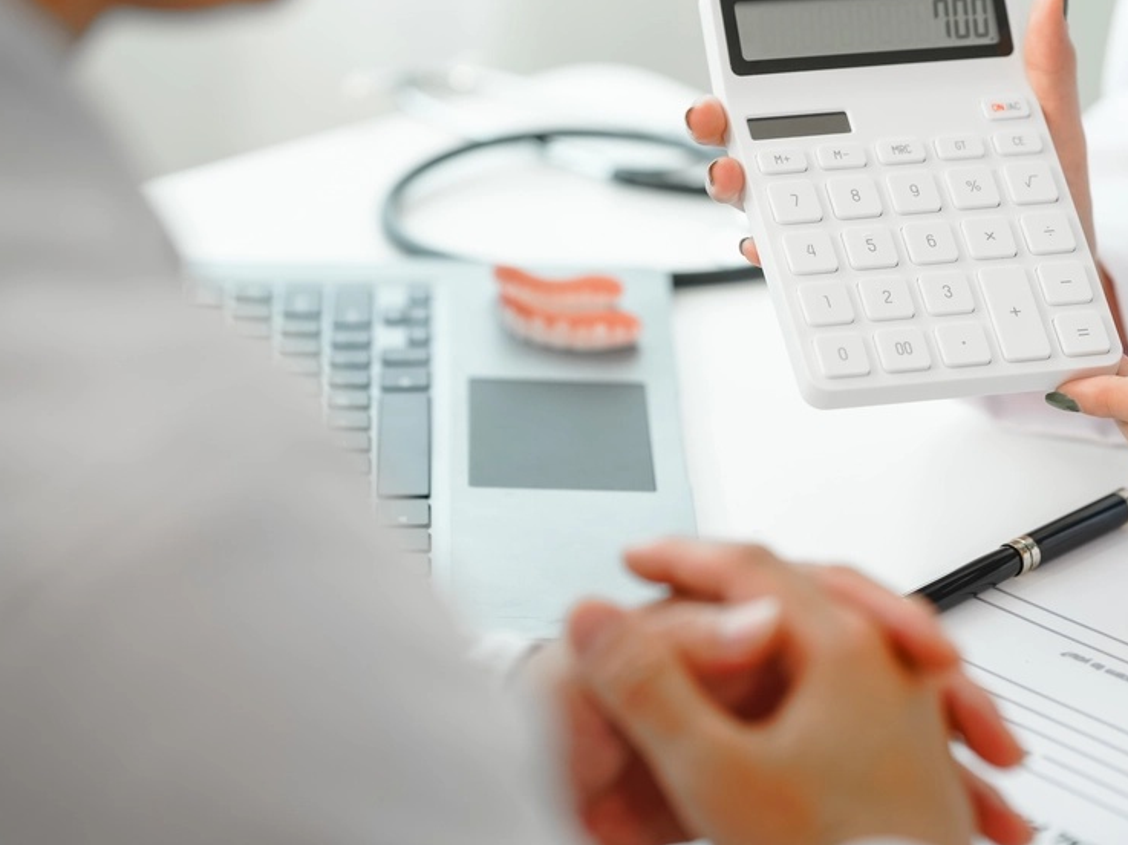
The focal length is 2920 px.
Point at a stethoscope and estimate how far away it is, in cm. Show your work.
Pixel: (622, 172)
Opposite edges: (394, 103), (706, 195)
Size in pixels = √((706 - 394)² + (195 - 103)²) = 325 px
Real size ≈ 14.9 cm
Distance from the camera = focal length × real size / size in pixels = 2920 × 14.9 / 325 = 133.9 cm
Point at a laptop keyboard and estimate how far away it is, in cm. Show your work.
Pixel: (354, 375)
Opposite edges: (291, 285), (427, 564)
Size in pixels = √((427 - 291)² + (564 - 285)²) = 310 px
Real size ≈ 11.4 cm
Distance from the camera = focal length × real size / size in pixels = 2920 × 11.4 / 310 = 107.4 cm
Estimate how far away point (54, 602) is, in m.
0.645
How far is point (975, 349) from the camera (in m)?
0.980
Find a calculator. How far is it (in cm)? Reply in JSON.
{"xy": [905, 185], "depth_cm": 102.1}
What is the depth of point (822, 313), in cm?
97.6
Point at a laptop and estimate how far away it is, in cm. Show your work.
Pixel: (481, 427)
Opposite edges: (195, 267), (686, 535)
Size in pixels = √((686 - 195)² + (535 - 267)²) = 559 px
Real size ≈ 20.0 cm
Distance from the camera = focal length × real size / size in pixels = 2920 × 20.0 / 559 = 104.5 cm
